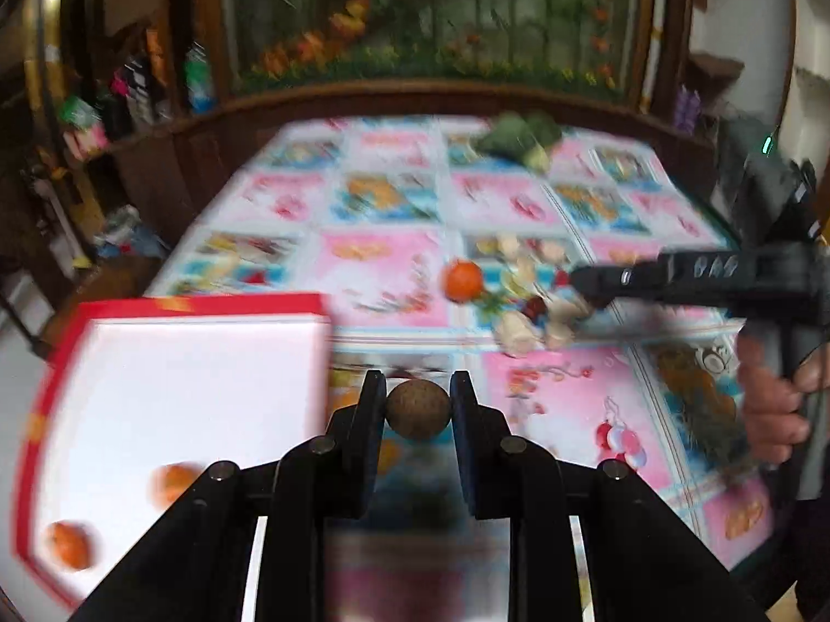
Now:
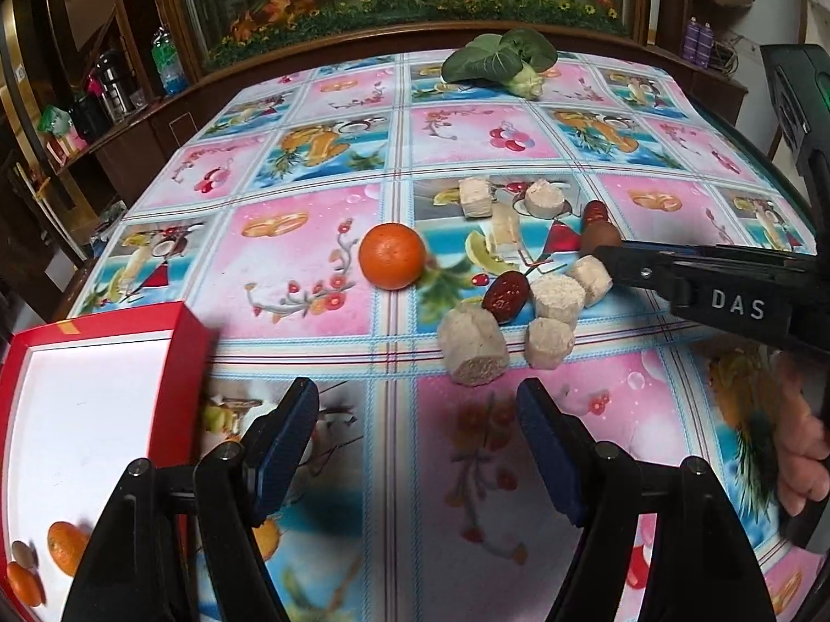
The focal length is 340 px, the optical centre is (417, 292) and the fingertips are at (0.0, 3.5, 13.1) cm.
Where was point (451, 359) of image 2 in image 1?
[506, 338]
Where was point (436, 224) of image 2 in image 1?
[482, 263]
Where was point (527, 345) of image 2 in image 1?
[545, 337]
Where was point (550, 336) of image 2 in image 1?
[560, 332]
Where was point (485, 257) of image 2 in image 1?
[515, 287]
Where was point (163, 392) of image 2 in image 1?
[316, 357]
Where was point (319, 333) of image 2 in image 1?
[412, 325]
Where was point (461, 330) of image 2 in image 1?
[513, 322]
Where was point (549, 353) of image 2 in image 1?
[561, 340]
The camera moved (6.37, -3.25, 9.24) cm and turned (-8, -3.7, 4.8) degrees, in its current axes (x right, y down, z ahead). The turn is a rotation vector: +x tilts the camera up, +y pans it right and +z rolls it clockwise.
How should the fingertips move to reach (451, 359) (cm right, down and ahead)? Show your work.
In image 1: (506, 338)
Lens distortion: small
Corrected for the turn = (506, 338) rotated by (8, 3.7, -4.8) degrees = (531, 282)
Disparity in x = 531 - 451 = 80 px
Pixels from centre = 531 - 417 = 114 px
Depth = (focal length * move right - pixels from centre * move ahead) / disparity = (340 * 6.37 - 114 * 9.24) / 80 = (2165.8 - 1053.36) / 80 = 1112.44 / 80 = 13.9 cm
Right of the camera = (x - centre x) * depth / focal length = (451 - 417) * 13.9 / 340 = 1.4 cm
Down from the camera = (y - centre y) * depth / focal length = (359 - 292) * 13.9 / 340 = 2.7 cm
From the fingertips = (right, down, depth) - fingertips = (1.4, 2.7, 13.9) - (0.0, 3.5, 13.1) = (1.4, -0.8, 0.8) cm
Between the fingers? maybe
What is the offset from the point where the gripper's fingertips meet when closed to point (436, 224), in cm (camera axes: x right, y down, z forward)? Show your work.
In image 1: (482, 263)
Lens distortion: small
Corrected for the turn = (482, 263) rotated by (8, 3.7, -4.8) degrees = (502, 207)
Disparity in x = 502 - 436 = 66 px
Pixels from centre = 502 - 417 = 85 px
Depth = (focal length * move right - pixels from centre * move ahead) / disparity = (340 * 6.37 - 85 * 9.24) / 66 = (2165.8 - 785.4) / 66 = 1380.4 / 66 = 20.9 cm
Right of the camera = (x - centre x) * depth / focal length = (436 - 417) * 20.9 / 340 = 1.2 cm
Down from the camera = (y - centre y) * depth / focal length = (224 - 292) * 20.9 / 340 = -4.2 cm
From the fingertips = (right, down, depth) - fingertips = (1.2, -4.2, 20.9) - (0.0, 3.5, 13.1) = (1.2, -7.7, 7.8) cm
Between the fingers? no
